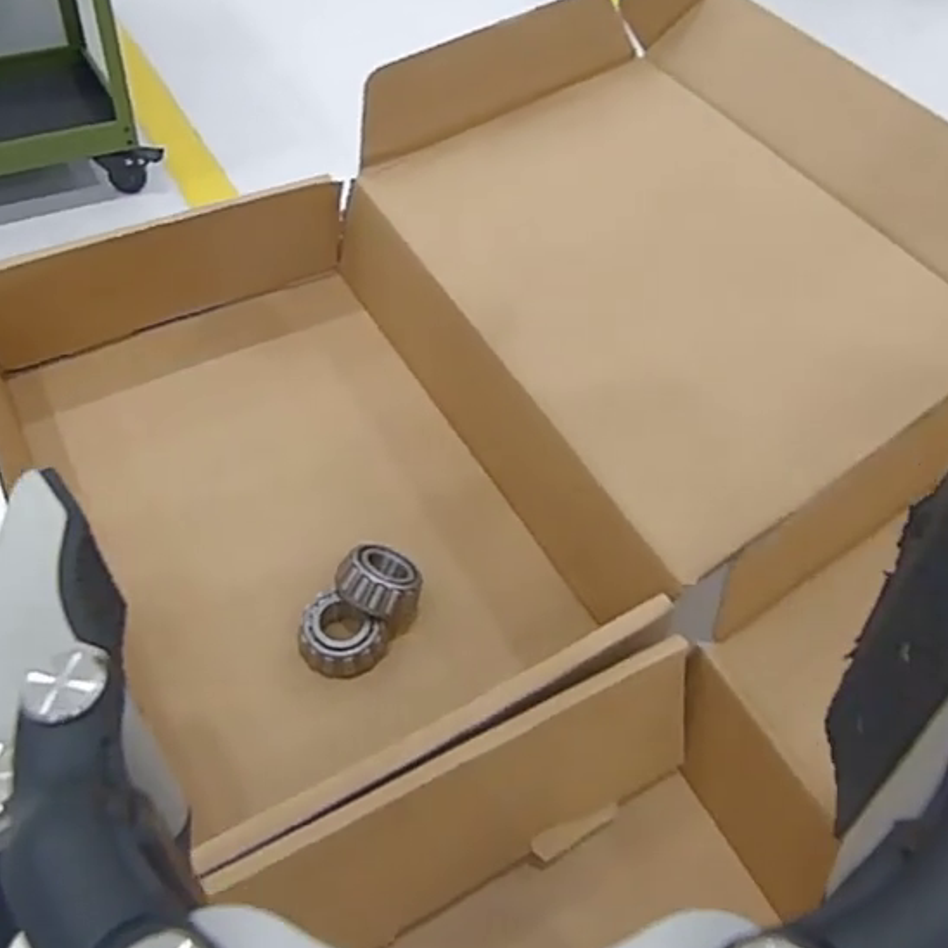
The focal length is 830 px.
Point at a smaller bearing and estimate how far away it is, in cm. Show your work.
Pixel: (345, 639)
Edges: (303, 616), (373, 663)
Size in pixels = √((373 - 303)² + (663 - 616)²) = 84 px
True size ≈ 3.6 cm
Depth = focal length · true size / size in pixels = 830 · 3.6 / 84 = 35.6 cm
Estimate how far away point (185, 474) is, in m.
0.41
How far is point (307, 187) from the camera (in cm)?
46.7
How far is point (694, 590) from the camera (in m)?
0.31
